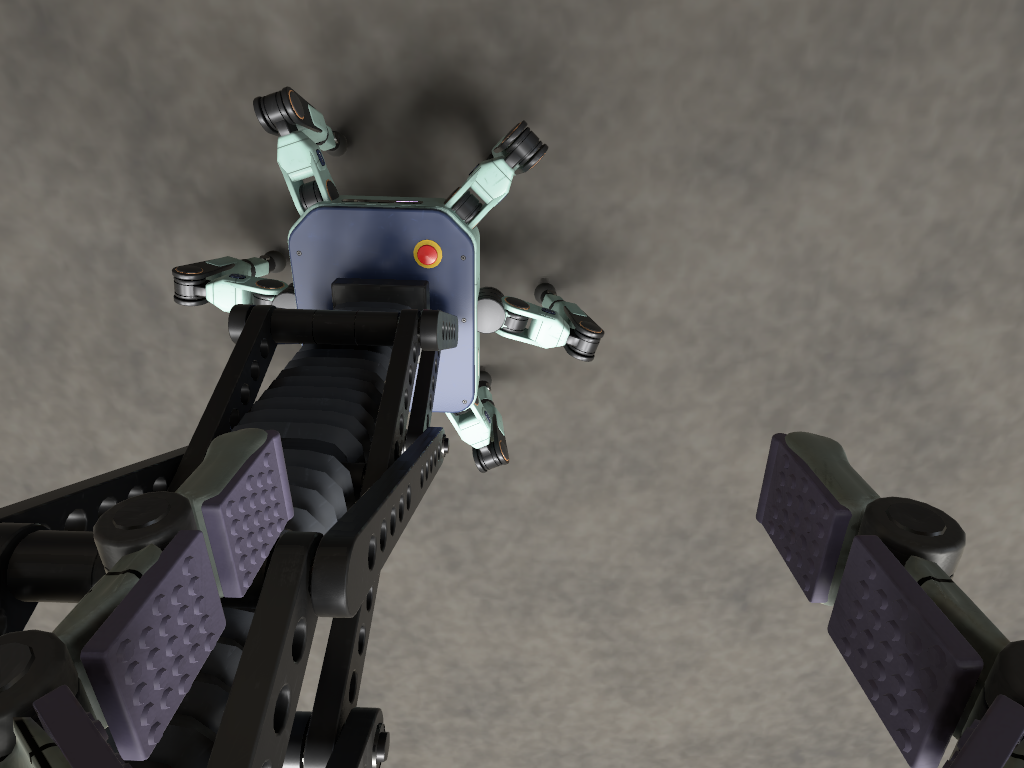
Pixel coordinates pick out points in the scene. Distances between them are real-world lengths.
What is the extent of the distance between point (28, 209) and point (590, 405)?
1.28m

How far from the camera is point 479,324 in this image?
1.09 metres

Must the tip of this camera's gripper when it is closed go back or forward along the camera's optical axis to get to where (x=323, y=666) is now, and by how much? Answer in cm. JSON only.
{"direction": "forward", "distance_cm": 34.2}

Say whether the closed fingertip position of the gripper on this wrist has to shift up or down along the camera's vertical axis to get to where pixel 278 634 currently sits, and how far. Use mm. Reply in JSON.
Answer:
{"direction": "down", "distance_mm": 119}

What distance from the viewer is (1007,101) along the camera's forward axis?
1.16m

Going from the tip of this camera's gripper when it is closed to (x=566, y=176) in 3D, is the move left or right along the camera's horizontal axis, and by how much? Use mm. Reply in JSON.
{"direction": "right", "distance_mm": 107}

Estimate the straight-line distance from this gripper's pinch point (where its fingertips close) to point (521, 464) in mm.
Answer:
1411

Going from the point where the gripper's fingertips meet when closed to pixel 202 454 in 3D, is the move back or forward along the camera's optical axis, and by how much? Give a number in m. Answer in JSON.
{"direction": "forward", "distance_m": 0.475}

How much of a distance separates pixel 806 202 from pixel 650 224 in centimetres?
31.5

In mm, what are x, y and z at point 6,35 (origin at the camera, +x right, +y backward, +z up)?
(-938, -1140, 647)

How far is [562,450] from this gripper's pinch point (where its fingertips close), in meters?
1.39

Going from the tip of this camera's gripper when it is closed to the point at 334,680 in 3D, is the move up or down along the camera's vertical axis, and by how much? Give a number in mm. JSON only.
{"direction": "down", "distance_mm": 209}

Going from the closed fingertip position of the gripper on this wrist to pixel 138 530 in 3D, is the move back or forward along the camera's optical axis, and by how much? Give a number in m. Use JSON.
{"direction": "back", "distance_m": 0.038}

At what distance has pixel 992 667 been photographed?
8.1 centimetres

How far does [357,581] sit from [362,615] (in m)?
0.15

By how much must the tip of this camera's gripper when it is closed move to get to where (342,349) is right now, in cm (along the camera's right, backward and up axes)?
(-22.2, -65.4, 6.4)

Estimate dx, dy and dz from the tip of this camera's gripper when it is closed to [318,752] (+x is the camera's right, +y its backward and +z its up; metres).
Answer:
(-0.142, -0.304, -0.246)

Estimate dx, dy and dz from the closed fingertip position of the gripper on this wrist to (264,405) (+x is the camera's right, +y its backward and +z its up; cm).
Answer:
(-27.2, -53.0, -0.4)

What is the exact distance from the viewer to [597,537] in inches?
64.40

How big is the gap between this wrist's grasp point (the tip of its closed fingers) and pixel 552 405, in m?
1.33
